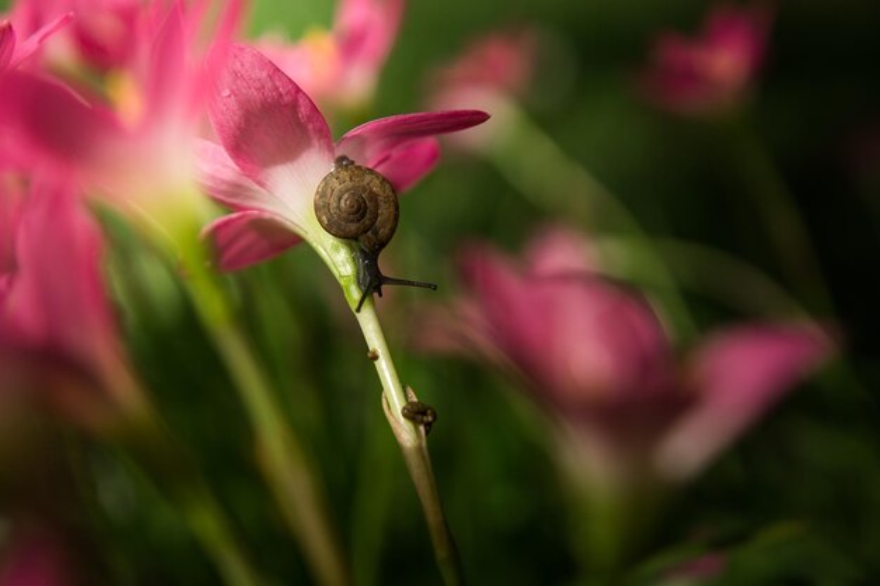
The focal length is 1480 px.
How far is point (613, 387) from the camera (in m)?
0.249
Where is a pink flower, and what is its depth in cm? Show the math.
Location: (617, 361)
Edges: (440, 308), (764, 412)
Size in pixels = √((764 − 440)² + (412 − 308)²) = 340 px
True size ≈ 5.8 cm
Depth = focal length × true size ÷ size in pixels = 1480 × 5.8 ÷ 340 = 25.2 cm
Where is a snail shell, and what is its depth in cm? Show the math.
Location: (357, 205)
Edges: (329, 173), (388, 241)
Size in pixels = √((388 − 329)² + (241 − 173)²) = 90 px
True size ≈ 1.0 cm
Depth = focal length × true size ÷ size in pixels = 1480 × 1.0 ÷ 90 = 16.4 cm
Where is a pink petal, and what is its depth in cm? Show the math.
Location: (571, 335)
Edges: (466, 277), (664, 385)
Size in pixels = √((664 − 466)² + (385 − 277)²) = 226 px
True size ≈ 3.8 cm
Depth = focal length × true size ÷ size in pixels = 1480 × 3.8 ÷ 226 = 24.9 cm
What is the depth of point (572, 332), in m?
0.255
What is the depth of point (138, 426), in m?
0.195
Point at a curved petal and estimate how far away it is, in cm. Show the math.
Location: (738, 388)
Edges: (660, 467), (810, 325)
Size in pixels = √((810 − 660)² + (467 − 325)²) = 207 px
True size ≈ 3.6 cm
Depth = focal length × true size ÷ size in pixels = 1480 × 3.6 ÷ 207 = 25.7 cm
